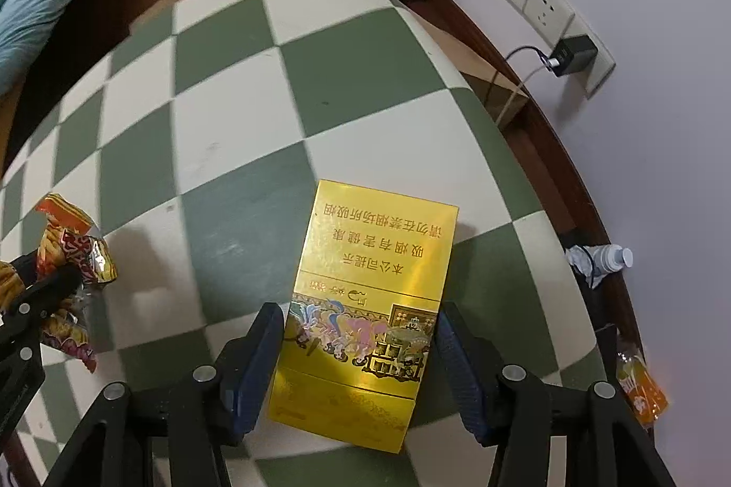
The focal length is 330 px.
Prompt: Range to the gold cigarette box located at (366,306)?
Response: 10.6 centimetres

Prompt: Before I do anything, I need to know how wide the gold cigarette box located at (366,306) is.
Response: 5.1 centimetres

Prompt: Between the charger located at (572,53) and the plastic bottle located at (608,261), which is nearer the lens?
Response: The charger

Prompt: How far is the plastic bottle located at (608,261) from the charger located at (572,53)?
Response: 32.0 centimetres

